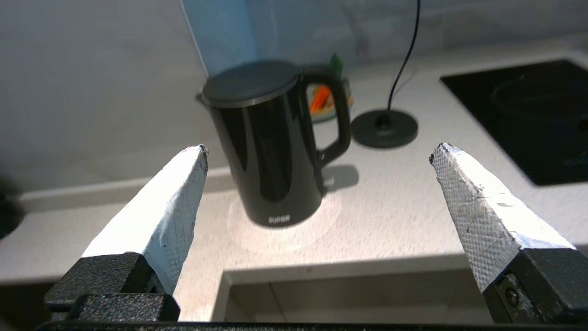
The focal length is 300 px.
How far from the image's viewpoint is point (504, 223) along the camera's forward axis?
8.3cm

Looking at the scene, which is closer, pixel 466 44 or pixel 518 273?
pixel 518 273

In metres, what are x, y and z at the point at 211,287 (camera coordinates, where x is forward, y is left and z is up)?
(0.420, 0.116, -0.173)

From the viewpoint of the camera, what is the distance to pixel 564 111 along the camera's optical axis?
57.4cm

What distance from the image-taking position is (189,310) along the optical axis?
0.40m

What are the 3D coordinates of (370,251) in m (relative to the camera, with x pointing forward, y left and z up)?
(0.421, -0.111, -0.122)

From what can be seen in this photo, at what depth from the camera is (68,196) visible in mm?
601

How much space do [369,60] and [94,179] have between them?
72.6 centimetres

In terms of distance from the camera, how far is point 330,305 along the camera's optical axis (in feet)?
1.61

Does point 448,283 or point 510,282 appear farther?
point 448,283

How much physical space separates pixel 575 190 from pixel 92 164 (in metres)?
0.81

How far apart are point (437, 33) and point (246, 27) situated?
19.71 inches

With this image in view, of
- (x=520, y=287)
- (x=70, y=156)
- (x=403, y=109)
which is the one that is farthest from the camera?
(x=403, y=109)

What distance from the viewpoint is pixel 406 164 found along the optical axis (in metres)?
0.55

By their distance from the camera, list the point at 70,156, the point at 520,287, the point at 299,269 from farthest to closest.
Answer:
1. the point at 70,156
2. the point at 299,269
3. the point at 520,287

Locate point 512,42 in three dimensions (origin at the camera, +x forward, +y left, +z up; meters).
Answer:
(0.789, -0.593, 0.332)

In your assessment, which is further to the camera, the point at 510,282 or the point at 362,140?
the point at 362,140

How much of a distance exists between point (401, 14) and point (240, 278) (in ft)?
2.42

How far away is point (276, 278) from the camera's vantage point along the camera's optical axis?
44.4 centimetres

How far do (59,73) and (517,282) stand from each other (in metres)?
0.59

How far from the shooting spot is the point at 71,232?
1.858 feet

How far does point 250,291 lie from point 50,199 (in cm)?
47.3

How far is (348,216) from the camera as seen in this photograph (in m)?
0.47
